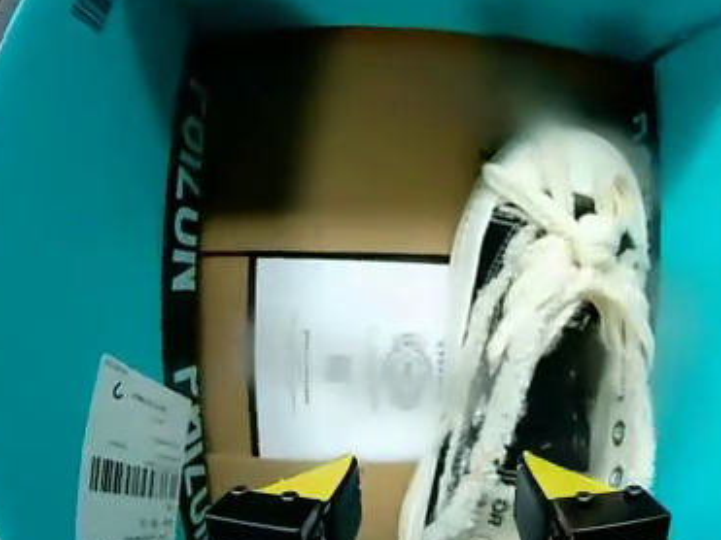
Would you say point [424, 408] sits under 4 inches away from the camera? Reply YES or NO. NO
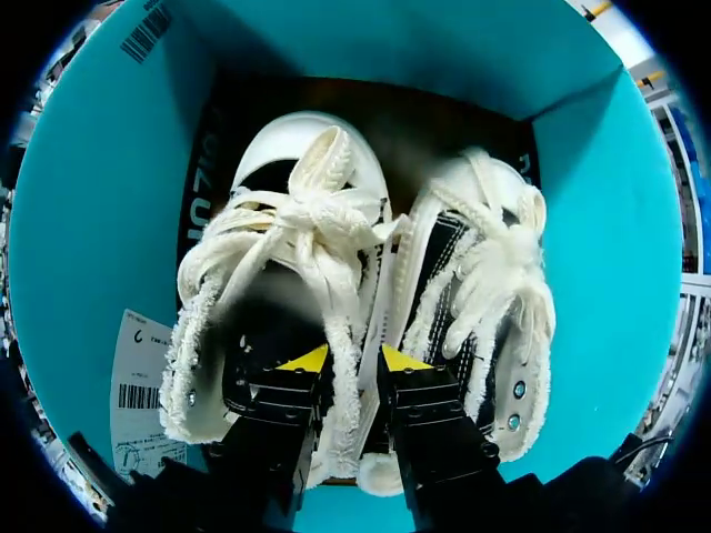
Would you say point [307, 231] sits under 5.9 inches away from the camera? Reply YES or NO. YES
